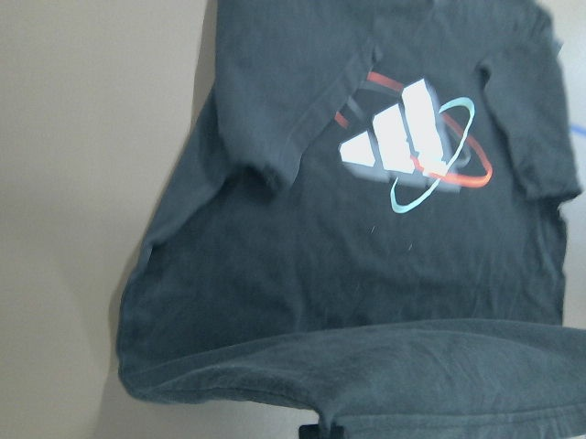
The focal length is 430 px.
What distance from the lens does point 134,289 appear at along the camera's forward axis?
1.040ft

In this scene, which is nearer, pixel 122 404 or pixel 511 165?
pixel 122 404

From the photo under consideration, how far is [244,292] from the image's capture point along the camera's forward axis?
0.359m

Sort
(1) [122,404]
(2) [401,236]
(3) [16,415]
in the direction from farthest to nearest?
(2) [401,236] > (1) [122,404] > (3) [16,415]

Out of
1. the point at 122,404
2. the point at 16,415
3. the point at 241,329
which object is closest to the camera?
the point at 16,415

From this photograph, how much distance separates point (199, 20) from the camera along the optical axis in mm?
347

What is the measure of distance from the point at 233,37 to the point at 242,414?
0.313 meters

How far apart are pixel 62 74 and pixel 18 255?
0.424ft

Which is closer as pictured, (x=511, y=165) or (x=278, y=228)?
(x=278, y=228)

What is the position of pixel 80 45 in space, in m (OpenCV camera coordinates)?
(-0.153, -0.127, 0.305)

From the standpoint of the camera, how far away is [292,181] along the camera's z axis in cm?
37.9

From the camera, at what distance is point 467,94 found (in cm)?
49.5

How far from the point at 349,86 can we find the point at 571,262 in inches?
16.71

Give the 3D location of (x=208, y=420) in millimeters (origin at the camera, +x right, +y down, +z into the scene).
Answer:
(-69, 160, 343)

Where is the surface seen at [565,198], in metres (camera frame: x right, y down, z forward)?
(0.345, -0.029, 0.539)

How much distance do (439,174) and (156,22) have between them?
320 mm

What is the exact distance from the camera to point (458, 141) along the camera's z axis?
0.486 metres

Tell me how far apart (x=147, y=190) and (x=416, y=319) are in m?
0.298

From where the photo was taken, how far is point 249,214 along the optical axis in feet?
1.186

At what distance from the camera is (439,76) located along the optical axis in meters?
0.473

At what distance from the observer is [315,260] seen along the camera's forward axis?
0.389 metres

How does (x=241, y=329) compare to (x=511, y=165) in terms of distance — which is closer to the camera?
(x=241, y=329)

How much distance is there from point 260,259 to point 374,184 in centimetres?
14.1
